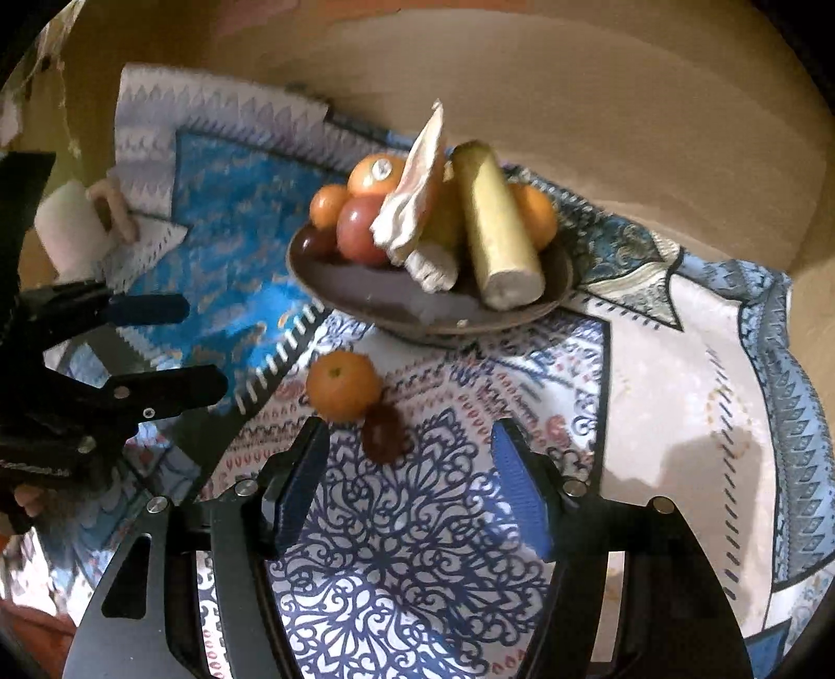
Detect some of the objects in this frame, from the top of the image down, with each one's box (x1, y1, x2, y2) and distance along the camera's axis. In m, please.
- yellow cylindrical fruit: [452, 141, 545, 310], 0.146 m
- orange fruit: [348, 154, 405, 196], 0.208 m
- yellow cylindrical fruit: [421, 178, 466, 259], 0.177 m
- orange fruit: [509, 183, 558, 252], 0.190 m
- orange fruit: [309, 184, 351, 229], 0.209 m
- brown plate: [287, 226, 573, 338], 0.186 m
- dark red grape: [301, 226, 338, 260], 0.198 m
- orange fruit: [306, 350, 383, 423], 0.133 m
- dark red grape: [361, 403, 406, 464], 0.135 m

